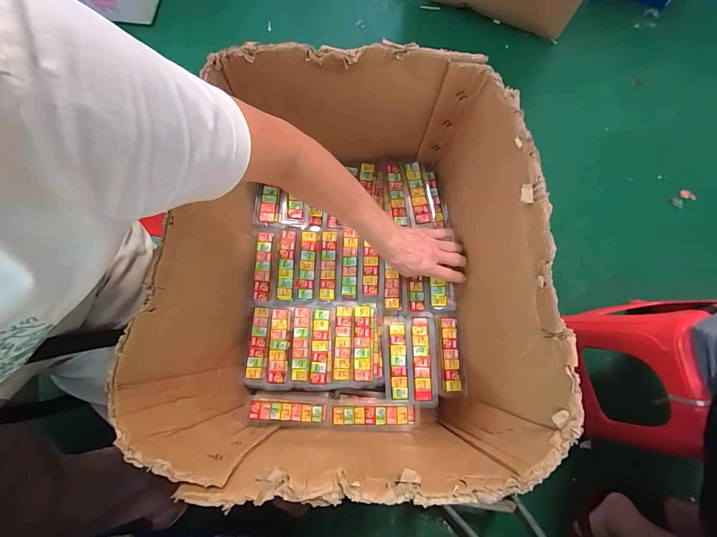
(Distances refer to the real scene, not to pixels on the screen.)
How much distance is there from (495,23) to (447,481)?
4.955ft

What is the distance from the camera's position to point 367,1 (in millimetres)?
1271

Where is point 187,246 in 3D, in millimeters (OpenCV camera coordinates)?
(-205, -26, 382)

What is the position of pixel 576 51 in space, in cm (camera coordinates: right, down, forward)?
(81.1, -80.9, 119.1)

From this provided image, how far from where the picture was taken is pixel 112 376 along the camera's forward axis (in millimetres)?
319

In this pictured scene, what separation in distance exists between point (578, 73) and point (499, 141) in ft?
3.644

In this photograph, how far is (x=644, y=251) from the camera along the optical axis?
4.012ft

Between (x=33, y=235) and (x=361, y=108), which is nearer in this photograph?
(x=33, y=235)

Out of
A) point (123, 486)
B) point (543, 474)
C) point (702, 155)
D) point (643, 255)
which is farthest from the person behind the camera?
point (643, 255)

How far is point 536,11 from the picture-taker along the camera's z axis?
1.124m

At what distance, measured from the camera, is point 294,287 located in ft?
1.847

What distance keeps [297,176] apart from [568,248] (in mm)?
1072

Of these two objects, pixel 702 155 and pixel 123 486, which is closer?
pixel 123 486

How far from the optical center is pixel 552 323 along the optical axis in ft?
1.149

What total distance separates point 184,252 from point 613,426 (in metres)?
1.005

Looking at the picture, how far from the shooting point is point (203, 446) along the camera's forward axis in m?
0.376

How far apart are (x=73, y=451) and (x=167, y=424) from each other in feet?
1.367

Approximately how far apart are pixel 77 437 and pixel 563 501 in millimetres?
1166

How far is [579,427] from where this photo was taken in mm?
327

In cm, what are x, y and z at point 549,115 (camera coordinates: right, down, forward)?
(69.9, -56.0, 117.3)

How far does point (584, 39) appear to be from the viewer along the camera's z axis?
1194 mm

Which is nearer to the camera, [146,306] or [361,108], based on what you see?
[146,306]

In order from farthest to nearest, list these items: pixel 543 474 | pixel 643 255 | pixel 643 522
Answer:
pixel 643 255, pixel 643 522, pixel 543 474
